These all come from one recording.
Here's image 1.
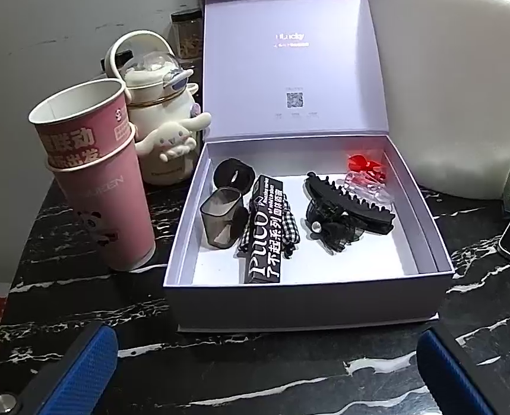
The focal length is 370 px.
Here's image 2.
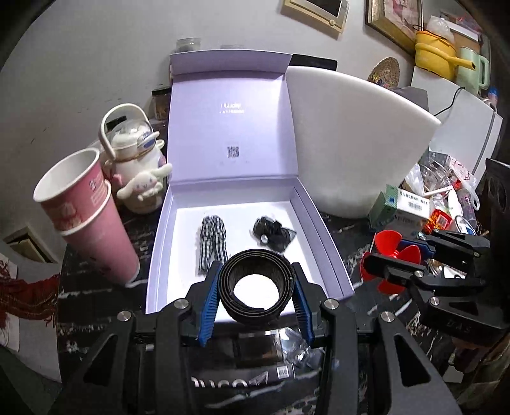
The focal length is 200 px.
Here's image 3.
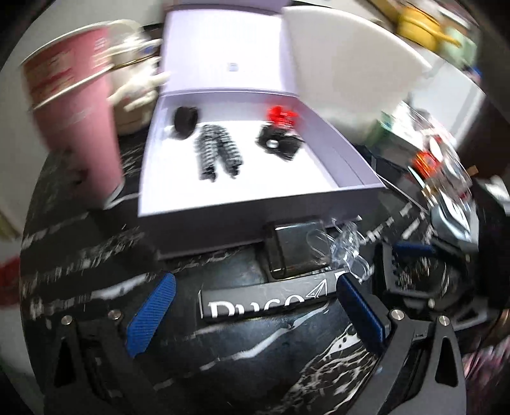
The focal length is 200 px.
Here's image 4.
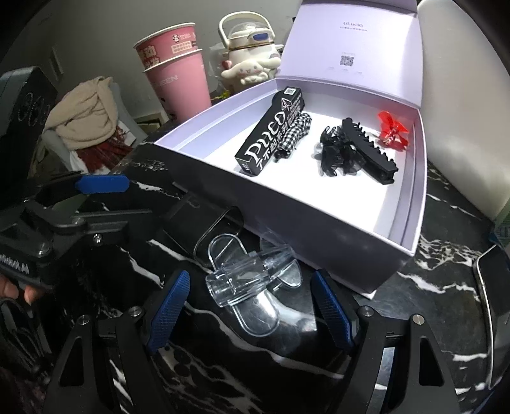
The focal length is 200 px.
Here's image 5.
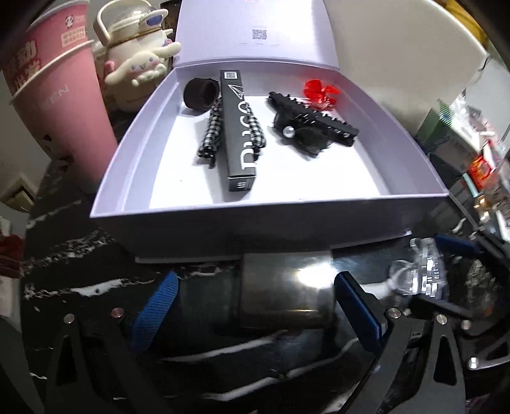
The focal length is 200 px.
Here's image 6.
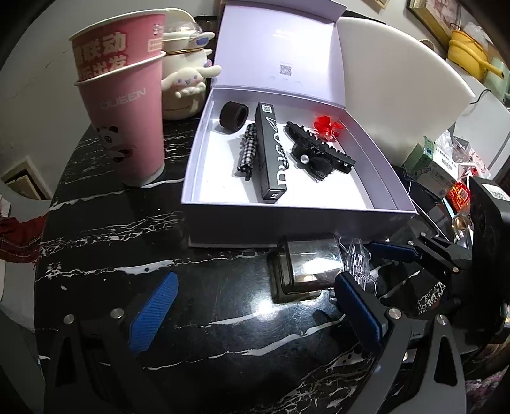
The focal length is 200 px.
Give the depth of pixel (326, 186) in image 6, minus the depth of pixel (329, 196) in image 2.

-10.4 cm

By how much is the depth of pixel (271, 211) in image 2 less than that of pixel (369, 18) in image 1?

7.7 cm

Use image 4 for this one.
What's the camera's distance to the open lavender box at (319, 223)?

9.2 cm

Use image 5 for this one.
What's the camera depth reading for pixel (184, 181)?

15.1 cm

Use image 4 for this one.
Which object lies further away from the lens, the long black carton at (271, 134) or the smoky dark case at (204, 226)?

the long black carton

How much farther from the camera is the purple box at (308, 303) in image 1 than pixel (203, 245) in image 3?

10.9 cm

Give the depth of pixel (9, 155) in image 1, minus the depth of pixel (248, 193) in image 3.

44.1 cm

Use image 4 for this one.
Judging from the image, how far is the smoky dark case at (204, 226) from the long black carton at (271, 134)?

11.4 cm

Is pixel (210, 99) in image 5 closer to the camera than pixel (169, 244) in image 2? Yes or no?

yes

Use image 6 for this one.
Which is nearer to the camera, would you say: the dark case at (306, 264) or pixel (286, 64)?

the dark case at (306, 264)

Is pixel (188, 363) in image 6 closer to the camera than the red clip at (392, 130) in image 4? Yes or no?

yes

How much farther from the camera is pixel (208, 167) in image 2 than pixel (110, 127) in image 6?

18.6 cm

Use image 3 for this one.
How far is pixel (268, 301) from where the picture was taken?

12.3 cm

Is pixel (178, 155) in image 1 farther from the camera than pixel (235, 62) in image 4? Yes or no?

yes

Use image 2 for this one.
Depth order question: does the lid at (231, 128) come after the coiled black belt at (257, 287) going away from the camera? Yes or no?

yes

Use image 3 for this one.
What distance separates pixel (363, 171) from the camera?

19.7 cm

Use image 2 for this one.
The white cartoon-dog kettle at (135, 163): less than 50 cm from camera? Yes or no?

yes

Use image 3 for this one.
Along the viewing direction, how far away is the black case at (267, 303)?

12.2 cm

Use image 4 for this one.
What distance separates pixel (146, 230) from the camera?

9.9 cm

